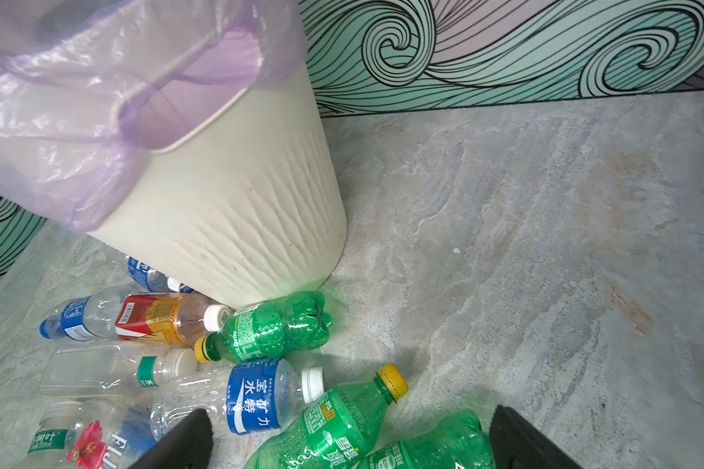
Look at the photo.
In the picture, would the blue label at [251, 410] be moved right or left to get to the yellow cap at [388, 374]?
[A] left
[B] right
B
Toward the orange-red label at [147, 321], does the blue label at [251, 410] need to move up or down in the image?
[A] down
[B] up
B
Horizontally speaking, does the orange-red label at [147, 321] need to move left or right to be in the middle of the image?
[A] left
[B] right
B
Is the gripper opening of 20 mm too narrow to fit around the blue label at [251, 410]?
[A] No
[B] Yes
B
